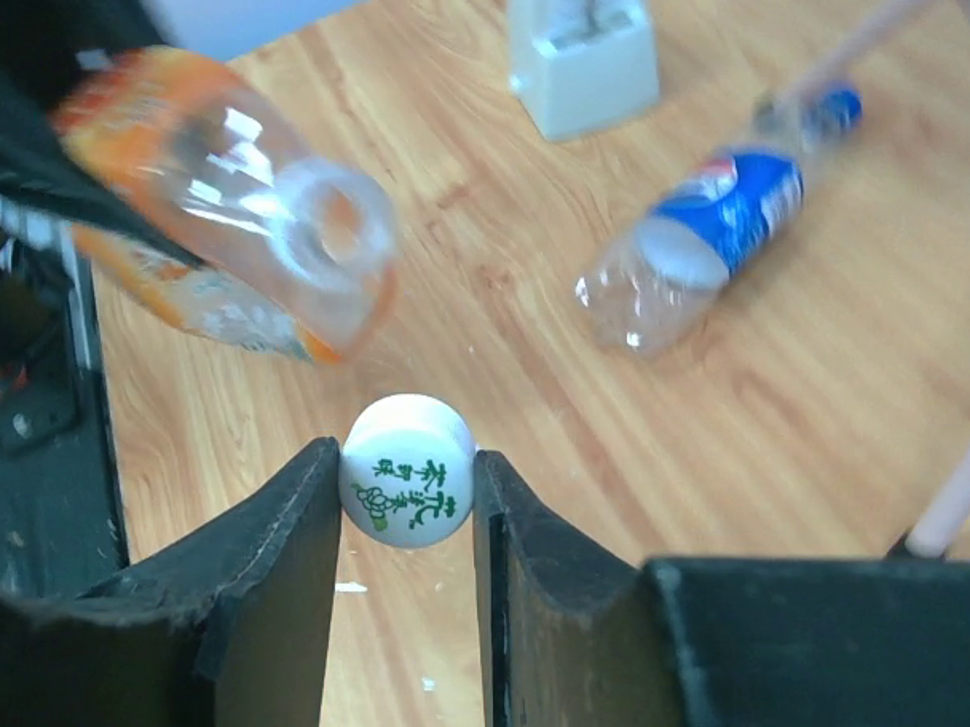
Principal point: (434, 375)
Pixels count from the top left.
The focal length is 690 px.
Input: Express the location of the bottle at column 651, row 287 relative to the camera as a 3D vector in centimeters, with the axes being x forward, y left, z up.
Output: (36.3, -11.5, 4.7)
